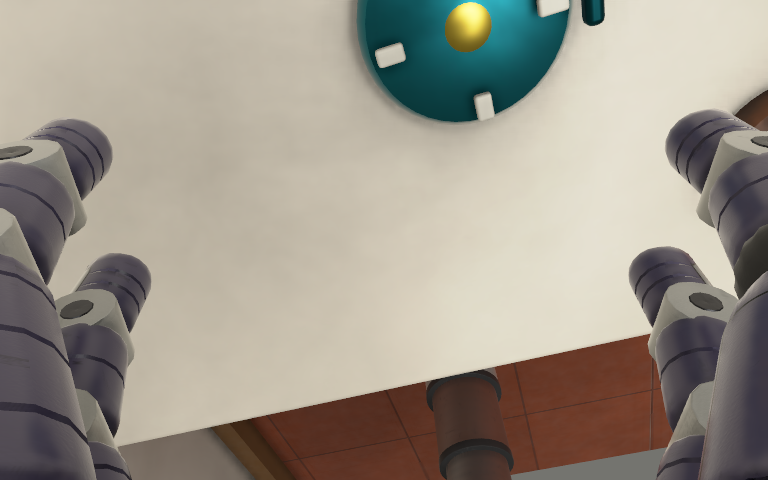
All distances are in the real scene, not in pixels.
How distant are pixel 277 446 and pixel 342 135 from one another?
72.26 inches

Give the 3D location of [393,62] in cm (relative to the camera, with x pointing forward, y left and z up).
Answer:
(27.5, -0.5, 9.9)

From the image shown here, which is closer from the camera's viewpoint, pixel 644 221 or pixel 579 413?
pixel 644 221

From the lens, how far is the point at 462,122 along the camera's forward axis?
31.3 centimetres

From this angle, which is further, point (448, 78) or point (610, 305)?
point (610, 305)

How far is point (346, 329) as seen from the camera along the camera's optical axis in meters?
0.446

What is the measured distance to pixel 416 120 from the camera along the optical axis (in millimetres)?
332

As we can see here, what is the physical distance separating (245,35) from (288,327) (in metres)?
0.248

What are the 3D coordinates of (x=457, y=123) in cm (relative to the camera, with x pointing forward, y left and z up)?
(31.5, -4.7, 7.4)

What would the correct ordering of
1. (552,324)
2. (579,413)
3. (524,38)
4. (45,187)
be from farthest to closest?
(579,413)
(552,324)
(524,38)
(45,187)

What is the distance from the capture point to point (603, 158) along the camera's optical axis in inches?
13.84

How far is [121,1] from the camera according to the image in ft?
0.938

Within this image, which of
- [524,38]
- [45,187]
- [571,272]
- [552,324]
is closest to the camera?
[45,187]

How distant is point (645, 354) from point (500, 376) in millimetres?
482

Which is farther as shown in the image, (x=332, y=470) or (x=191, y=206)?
(x=332, y=470)

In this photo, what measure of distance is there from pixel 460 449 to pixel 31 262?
97.2 centimetres

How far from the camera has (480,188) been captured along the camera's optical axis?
0.364 metres

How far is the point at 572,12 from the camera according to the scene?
0.281 metres

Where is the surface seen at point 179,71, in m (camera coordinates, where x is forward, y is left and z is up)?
(0.310, 0.128, 0.106)

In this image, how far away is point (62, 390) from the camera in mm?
77

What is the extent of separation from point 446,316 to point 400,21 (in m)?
0.256

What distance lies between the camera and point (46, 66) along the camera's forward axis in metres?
0.306

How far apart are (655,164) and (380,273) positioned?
221mm
